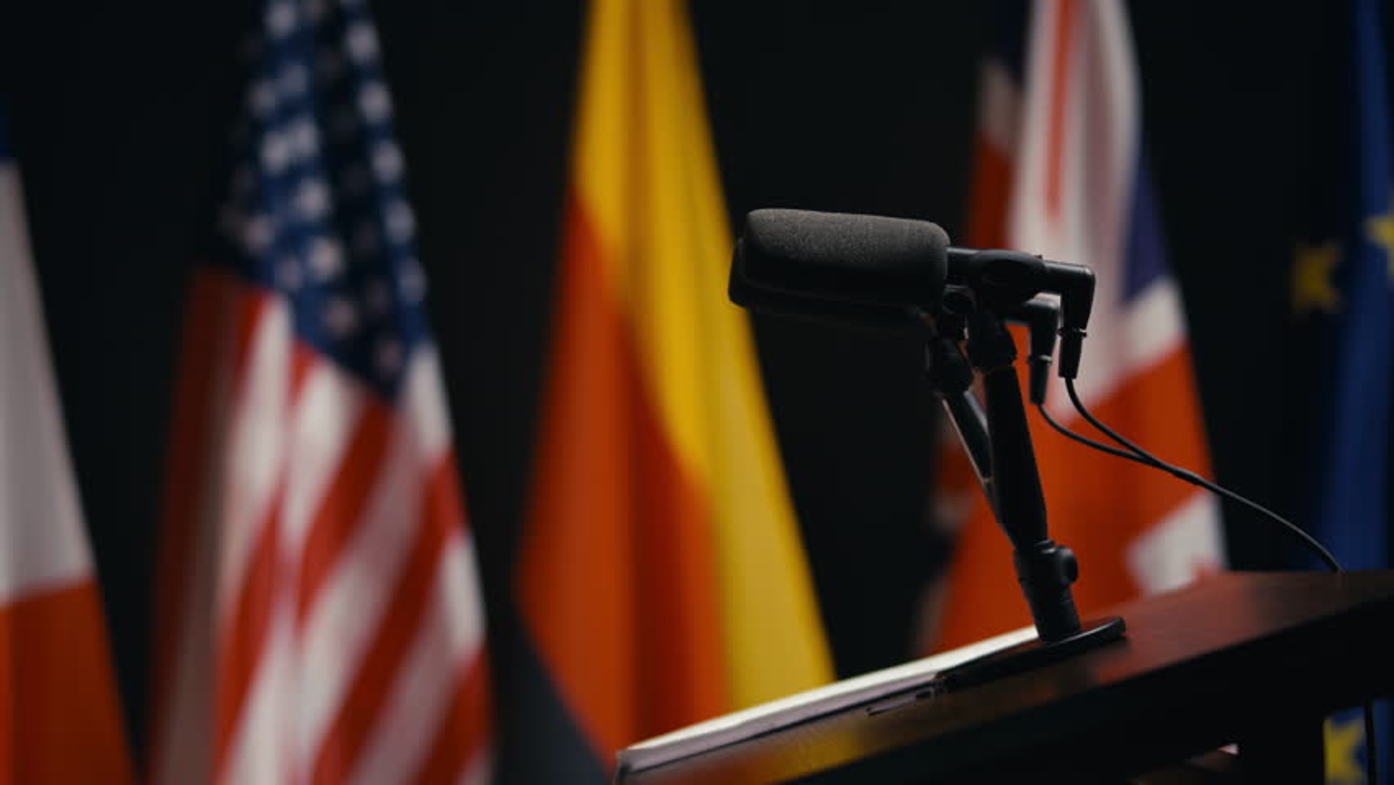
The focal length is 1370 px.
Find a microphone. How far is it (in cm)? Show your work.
Position in the image: (892, 272)
Endpoints: (738, 249), (1092, 298)
Apparent span = √((1092 - 738)² + (298 - 249)²) = 357 px
Actual span ≈ 22.9 cm
Depth = focal length × actual span / apparent span = 1370 × 22.9 / 357 = 87.9 cm
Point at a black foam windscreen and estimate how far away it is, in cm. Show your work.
Position in the image: (846, 257)
Endpoints: (743, 244), (946, 269)
Apparent span = √((946 - 743)² + (269 - 244)²) = 205 px
Actual span ≈ 13.1 cm
Depth = focal length × actual span / apparent span = 1370 × 13.1 / 205 = 87.5 cm
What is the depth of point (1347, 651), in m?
0.74
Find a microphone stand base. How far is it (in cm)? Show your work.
Position in the image: (1029, 654)
Endpoints: (938, 684), (1124, 625)
Apparent span = √((1124 - 938)² + (684 - 625)²) = 195 px
Actual span ≈ 12.0 cm
Depth = focal length × actual span / apparent span = 1370 × 12.0 / 195 = 84.3 cm
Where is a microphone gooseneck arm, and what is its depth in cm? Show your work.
Position in the image: (1021, 484)
Endpoints: (979, 311), (1057, 638)
Apparent span = √((1057 - 979)² + (638 - 311)²) = 336 px
Actual span ≈ 21.7 cm
Depth = focal length × actual span / apparent span = 1370 × 21.7 / 336 = 88.5 cm
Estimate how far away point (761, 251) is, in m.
0.89
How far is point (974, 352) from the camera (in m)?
0.87
